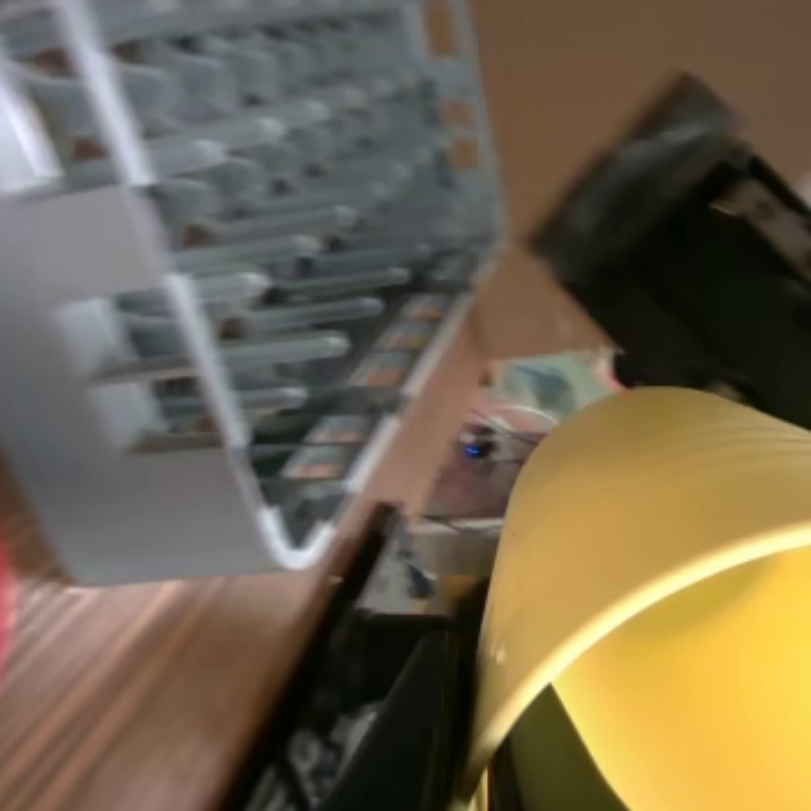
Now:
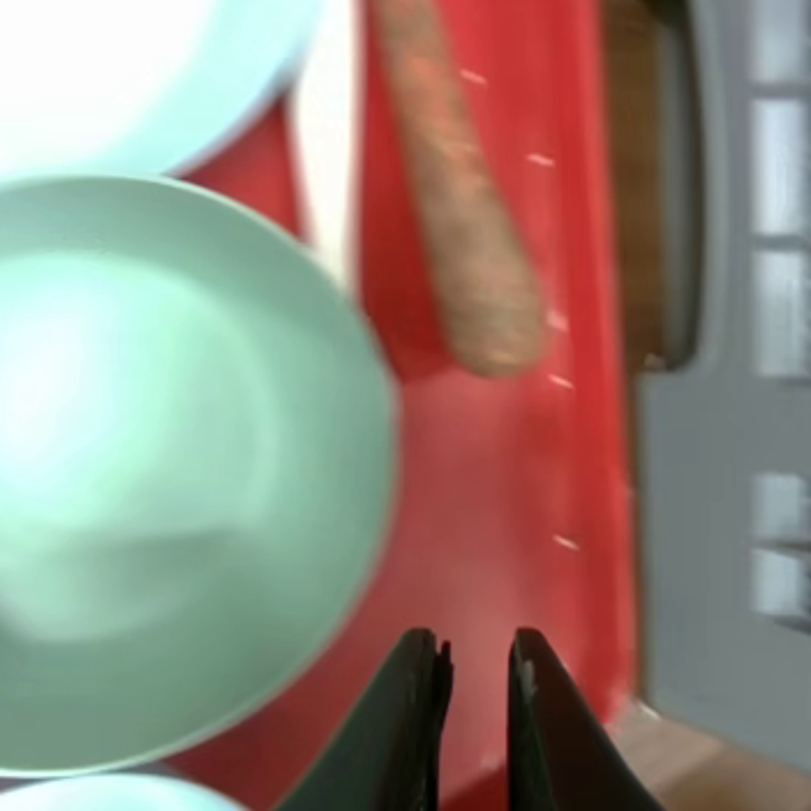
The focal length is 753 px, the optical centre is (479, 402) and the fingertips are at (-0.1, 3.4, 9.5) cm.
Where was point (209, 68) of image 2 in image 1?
out of view
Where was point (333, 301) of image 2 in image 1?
out of view
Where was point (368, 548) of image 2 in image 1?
out of view
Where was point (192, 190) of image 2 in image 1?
out of view
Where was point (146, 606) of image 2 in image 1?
out of view
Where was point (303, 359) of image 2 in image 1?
out of view
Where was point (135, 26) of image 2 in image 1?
out of view
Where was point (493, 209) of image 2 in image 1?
out of view
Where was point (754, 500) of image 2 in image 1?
[60, 337]
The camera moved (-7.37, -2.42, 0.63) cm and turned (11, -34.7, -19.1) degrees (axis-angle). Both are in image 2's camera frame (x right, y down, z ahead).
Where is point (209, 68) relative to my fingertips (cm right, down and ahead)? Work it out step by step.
Same point in image 1: out of view, so can't triangulate
Estimated depth ≈ 18.2 cm
Right of the camera = (x - centre x) · depth / focal length = (209 - 479) · 18.2 / 753 = -6.5 cm
Down from the camera = (y - centre y) · depth / focal length = (68 - 402) · 18.2 / 753 = -8.1 cm
Offset = (right, down, depth) - fingertips = (-6.5, -8.1, 18.2) - (-0.1, 3.4, 9.5) = (-6.4, -11.5, 8.7) cm
Between the fingers? no
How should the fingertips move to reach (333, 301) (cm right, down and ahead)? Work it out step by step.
Same point in image 1: out of view, so can't triangulate
Estimated depth ≈ 17.2 cm
Right of the camera = (x - centre x) · depth / focal length = (333 - 479) · 17.2 / 753 = -3.3 cm
Down from the camera = (y - centre y) · depth / focal length = (301 - 402) · 17.2 / 753 = -2.3 cm
Offset = (right, down, depth) - fingertips = (-3.3, -2.3, 17.2) - (-0.1, 3.4, 9.5) = (-3.2, -5.7, 7.7) cm
Between the fingers? no
